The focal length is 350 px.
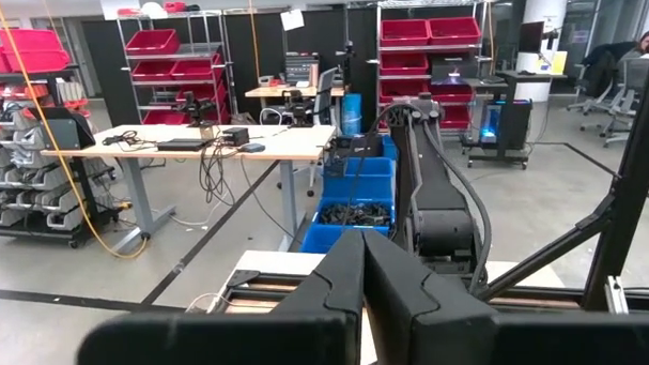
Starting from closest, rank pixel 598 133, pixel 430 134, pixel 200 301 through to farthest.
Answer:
pixel 430 134 < pixel 200 301 < pixel 598 133

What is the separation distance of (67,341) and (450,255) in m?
2.10

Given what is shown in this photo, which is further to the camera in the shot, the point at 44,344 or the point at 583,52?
the point at 583,52

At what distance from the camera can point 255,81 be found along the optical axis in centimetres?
485.7

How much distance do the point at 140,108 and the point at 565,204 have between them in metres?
5.09

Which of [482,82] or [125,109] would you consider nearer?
[482,82]

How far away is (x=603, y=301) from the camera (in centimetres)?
61.8

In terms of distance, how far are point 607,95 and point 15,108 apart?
6.62m

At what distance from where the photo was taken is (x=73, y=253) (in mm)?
2488

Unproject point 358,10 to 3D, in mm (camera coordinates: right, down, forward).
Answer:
(432, -2174, 4372)

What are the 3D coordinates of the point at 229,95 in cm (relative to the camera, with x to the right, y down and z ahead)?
(-131.5, -119.6, 481.6)

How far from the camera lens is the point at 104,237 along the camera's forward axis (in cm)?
265.0

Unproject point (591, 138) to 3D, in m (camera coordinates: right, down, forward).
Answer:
(3.626, -0.595, 4.586)

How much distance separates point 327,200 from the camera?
269.1 cm

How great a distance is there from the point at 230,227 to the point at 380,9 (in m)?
3.24

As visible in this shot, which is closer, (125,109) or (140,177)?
(140,177)

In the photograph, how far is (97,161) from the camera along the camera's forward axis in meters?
2.91

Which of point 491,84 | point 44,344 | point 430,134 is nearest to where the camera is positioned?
point 430,134

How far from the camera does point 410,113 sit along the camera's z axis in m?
0.49

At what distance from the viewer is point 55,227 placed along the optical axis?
2.46 meters

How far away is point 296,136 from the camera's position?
2.31 metres

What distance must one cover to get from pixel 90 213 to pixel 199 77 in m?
2.48

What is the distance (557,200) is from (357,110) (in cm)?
219.7
